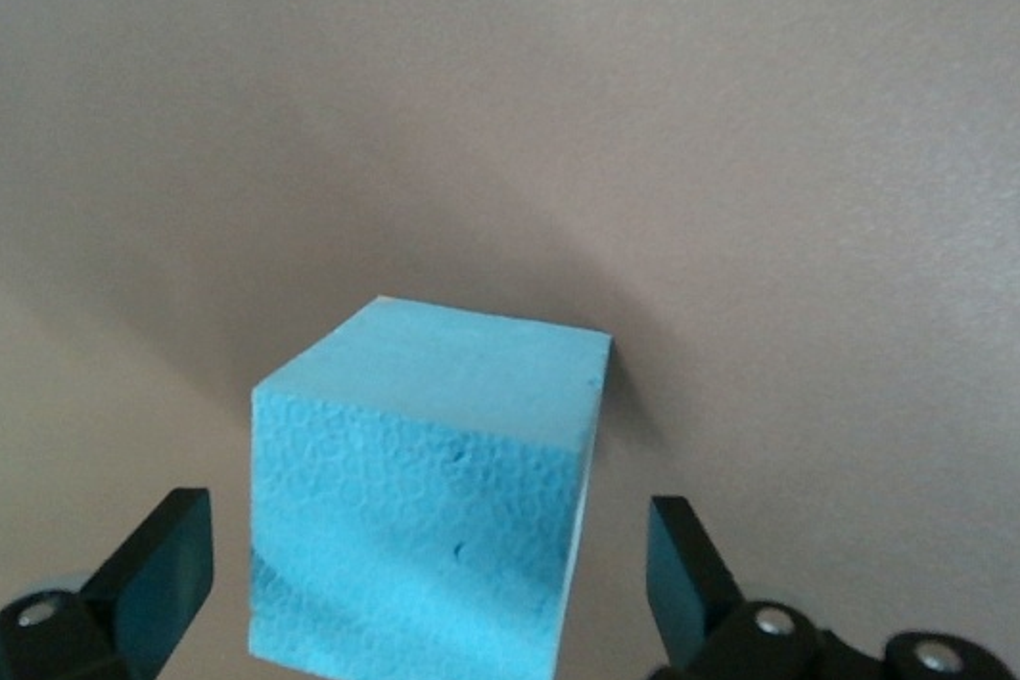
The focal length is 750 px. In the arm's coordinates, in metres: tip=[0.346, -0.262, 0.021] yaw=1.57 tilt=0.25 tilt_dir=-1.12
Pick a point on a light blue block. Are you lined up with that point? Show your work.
Light blue block: pixel (422, 441)
Spot straight below the gripper: (431, 534)
Offset right in the picture ~ 0.010 m
Offset up in the picture ~ 0.039 m
Picture right, in the arm's axes = (cos(yaw), sin(yaw)) = (cos(1.57), sin(1.57)) = (0.001, 1.000)
Picture up, in the arm's axes = (-sin(yaw), cos(yaw)) = (-1.000, 0.001)
Move = offset right * picture right + offset up * picture up = 0.010 * (0.001, 1.000) + 0.039 * (-1.000, 0.001) = (-0.039, 0.010) m
New position = tip + move = (0.346, -0.262) + (-0.039, 0.010) = (0.307, -0.252) m
Length of the move = sqrt((-0.039)**2 + 0.010**2) = 0.040 m
Lined up (within 0.02 m)? 0.040 >= 0.02, so no
